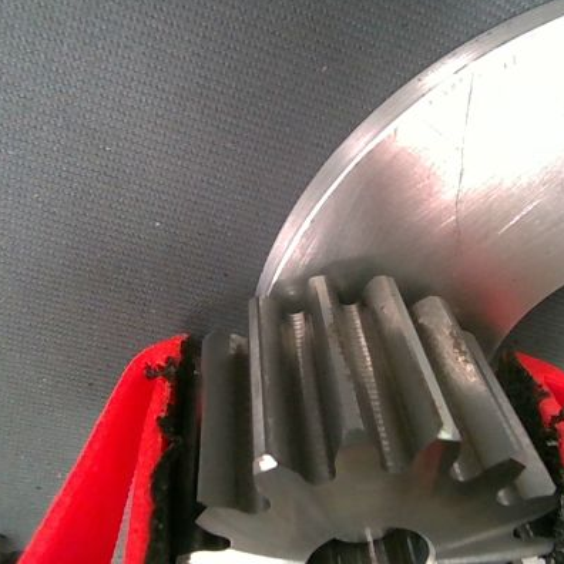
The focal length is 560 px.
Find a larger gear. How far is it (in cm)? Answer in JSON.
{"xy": [359, 420], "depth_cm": 6.3}
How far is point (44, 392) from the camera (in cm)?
10.7
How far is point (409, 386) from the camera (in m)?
0.069
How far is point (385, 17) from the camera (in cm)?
7.8
